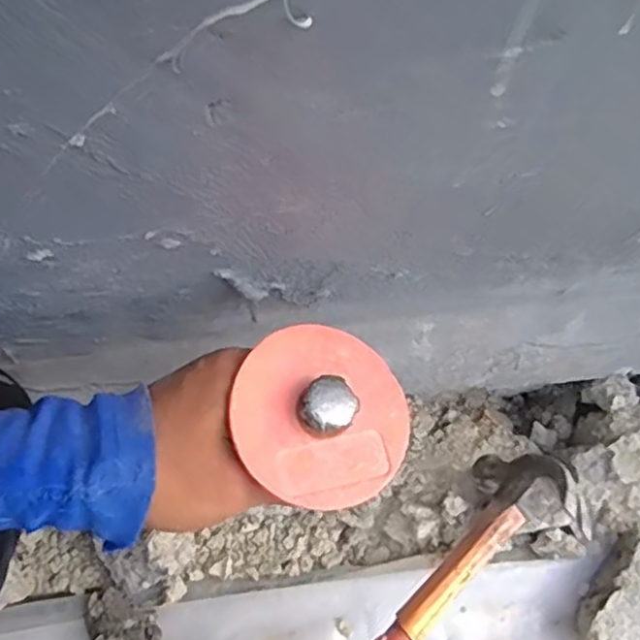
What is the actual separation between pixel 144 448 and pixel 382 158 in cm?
13.8

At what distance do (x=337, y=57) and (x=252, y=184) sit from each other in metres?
0.065

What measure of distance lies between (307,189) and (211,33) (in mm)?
83

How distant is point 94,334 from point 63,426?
10.6 centimetres

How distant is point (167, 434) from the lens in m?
0.265

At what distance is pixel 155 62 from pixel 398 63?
0.213 ft

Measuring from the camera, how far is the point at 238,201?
0.248 meters

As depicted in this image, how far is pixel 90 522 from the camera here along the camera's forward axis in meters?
0.260

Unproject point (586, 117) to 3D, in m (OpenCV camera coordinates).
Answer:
(0.086, -0.066, 0.230)

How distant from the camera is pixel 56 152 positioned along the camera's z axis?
0.206 m

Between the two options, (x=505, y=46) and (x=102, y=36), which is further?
(x=505, y=46)

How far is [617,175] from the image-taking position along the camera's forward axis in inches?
10.66

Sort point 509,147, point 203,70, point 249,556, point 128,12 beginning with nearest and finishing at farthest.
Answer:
point 128,12 → point 203,70 → point 509,147 → point 249,556

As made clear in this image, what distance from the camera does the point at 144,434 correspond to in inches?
10.25

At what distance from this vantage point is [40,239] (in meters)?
0.252

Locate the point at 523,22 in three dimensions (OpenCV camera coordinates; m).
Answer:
(0.053, -0.077, 0.184)

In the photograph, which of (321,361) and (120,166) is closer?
(120,166)

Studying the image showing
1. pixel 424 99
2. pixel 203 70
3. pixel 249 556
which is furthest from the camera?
pixel 249 556

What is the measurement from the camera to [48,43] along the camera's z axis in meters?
0.166

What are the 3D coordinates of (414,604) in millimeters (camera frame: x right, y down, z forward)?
(62, 188, 448)

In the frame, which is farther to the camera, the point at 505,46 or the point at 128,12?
the point at 505,46

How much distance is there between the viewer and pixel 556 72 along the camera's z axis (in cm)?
20.4

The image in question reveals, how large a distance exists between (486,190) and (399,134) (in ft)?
0.192
